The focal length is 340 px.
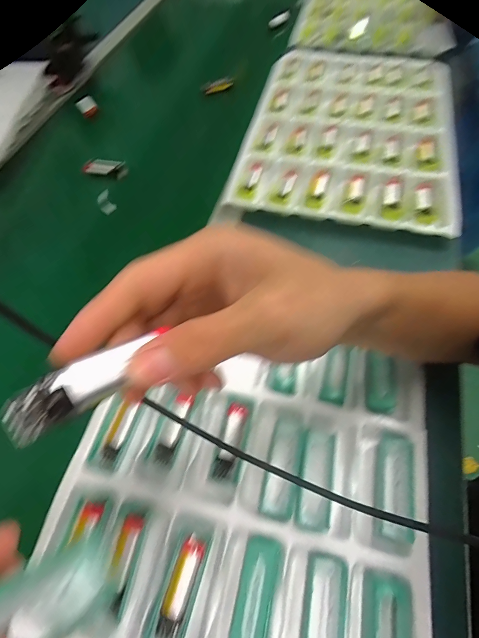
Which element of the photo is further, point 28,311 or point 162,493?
point 28,311

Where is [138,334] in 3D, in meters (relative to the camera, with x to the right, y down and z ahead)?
(-0.048, 0.007, 0.162)

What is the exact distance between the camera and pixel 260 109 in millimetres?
578

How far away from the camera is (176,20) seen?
44.96 inches

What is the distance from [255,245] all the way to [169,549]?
27.2 cm

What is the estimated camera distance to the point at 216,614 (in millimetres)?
269

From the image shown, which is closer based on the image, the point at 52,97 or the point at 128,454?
the point at 128,454

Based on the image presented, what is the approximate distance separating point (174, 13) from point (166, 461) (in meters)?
1.417

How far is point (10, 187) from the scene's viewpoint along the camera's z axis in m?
0.596

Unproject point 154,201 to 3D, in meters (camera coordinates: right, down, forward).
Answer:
(-0.144, -0.198, 0.575)

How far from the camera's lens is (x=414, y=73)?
1.957 feet

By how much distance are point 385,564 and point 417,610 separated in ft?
0.113

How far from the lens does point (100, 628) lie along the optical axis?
259mm

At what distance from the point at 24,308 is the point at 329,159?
0.596 metres

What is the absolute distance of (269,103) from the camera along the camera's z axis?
60.1 centimetres

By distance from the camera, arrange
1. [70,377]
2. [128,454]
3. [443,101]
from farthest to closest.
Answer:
[443,101]
[128,454]
[70,377]

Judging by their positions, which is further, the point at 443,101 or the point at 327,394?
the point at 443,101

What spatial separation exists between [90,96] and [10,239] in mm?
308

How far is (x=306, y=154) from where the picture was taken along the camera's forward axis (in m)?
0.523

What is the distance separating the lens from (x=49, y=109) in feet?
2.117

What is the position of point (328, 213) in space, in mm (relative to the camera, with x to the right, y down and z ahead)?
(121, -144, 463)

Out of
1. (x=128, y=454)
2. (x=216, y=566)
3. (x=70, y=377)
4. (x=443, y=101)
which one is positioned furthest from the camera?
(x=443, y=101)

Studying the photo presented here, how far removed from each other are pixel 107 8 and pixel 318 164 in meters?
0.927
